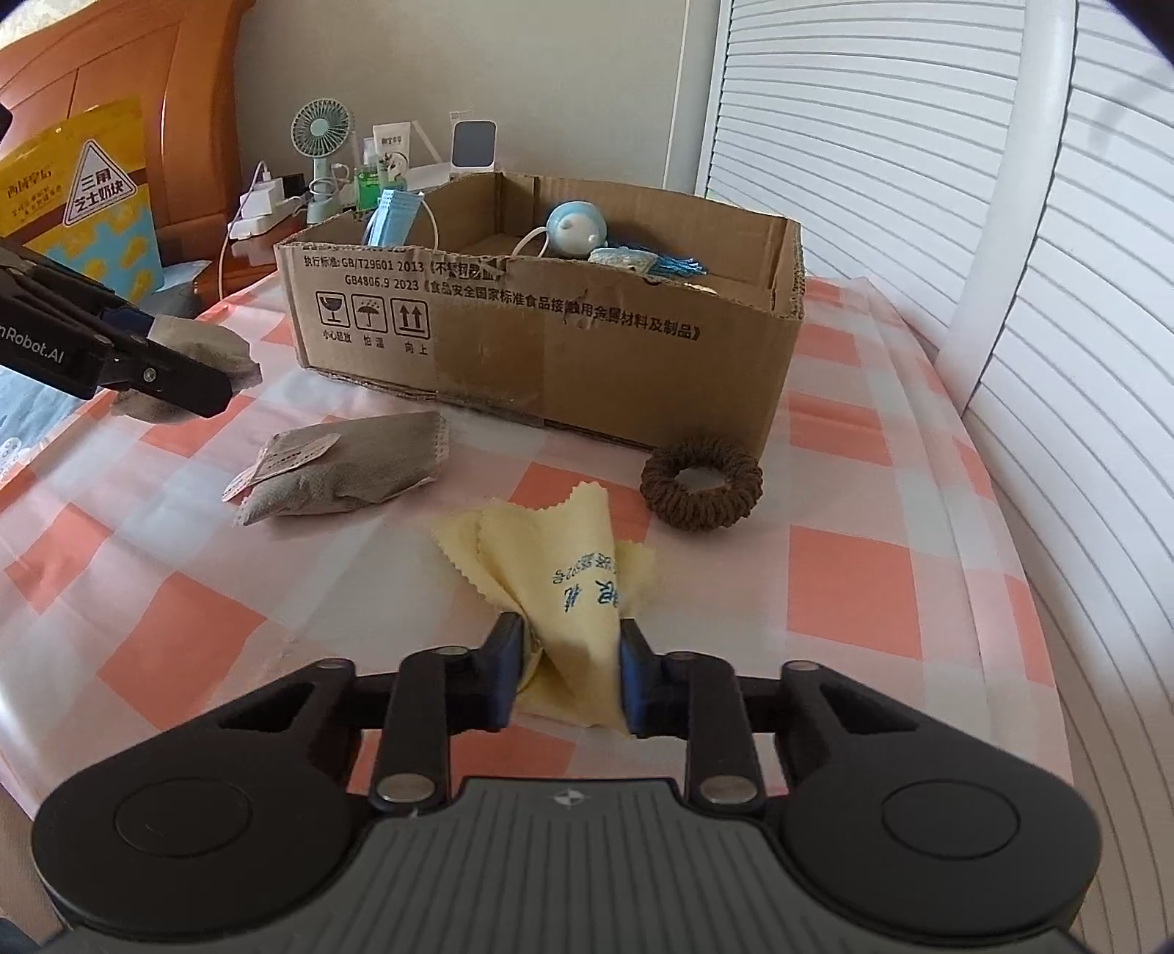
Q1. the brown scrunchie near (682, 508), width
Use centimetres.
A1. 5

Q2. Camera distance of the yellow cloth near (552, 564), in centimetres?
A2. 15

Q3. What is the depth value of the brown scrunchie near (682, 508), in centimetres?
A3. 20

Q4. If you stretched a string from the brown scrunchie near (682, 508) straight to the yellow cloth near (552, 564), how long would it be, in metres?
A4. 0.07

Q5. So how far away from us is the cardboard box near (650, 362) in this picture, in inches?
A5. 8

